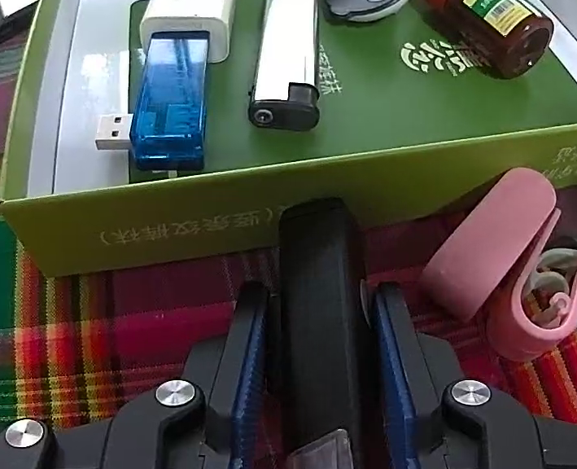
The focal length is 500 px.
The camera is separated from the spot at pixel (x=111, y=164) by 5.9 in.
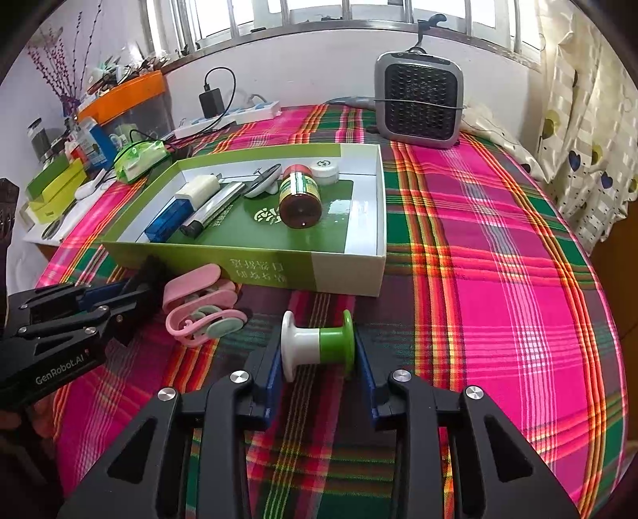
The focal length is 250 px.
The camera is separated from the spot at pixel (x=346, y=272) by 5.1 in.
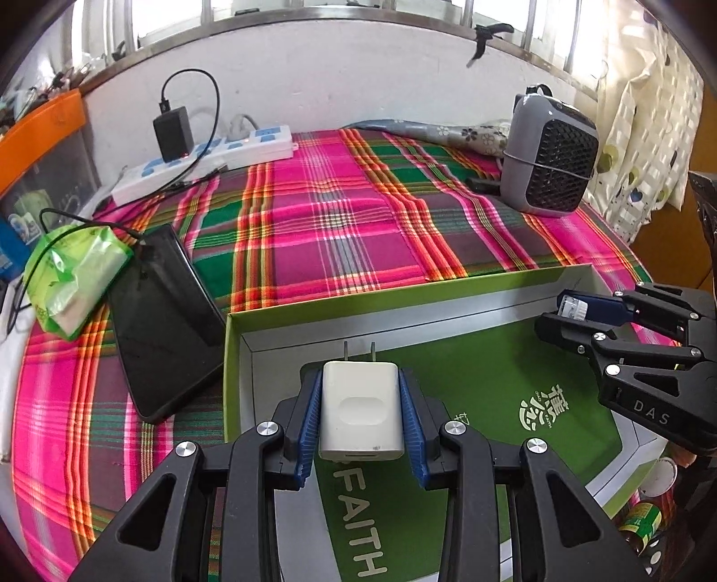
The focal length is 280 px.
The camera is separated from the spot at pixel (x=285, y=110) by 13.4 in.
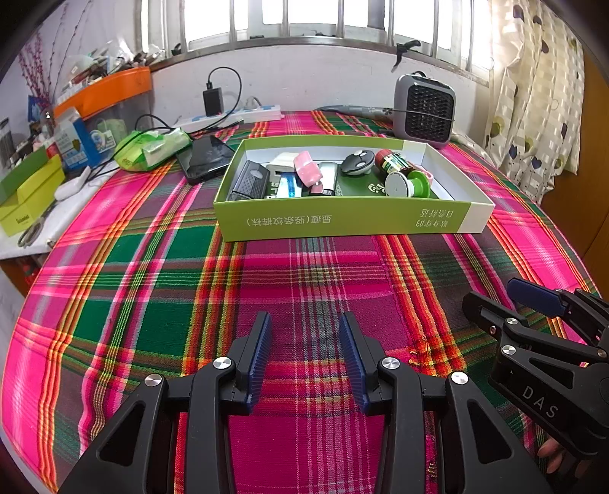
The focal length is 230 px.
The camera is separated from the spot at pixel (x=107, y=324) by 4.6 in.
